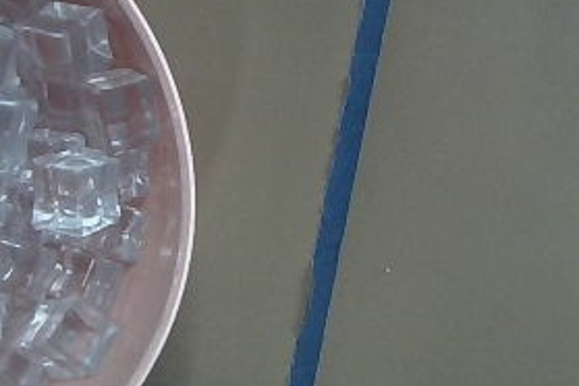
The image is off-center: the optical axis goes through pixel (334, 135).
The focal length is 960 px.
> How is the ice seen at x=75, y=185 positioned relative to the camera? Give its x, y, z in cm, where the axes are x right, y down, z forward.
(-8.6, 1.6, 31.8)
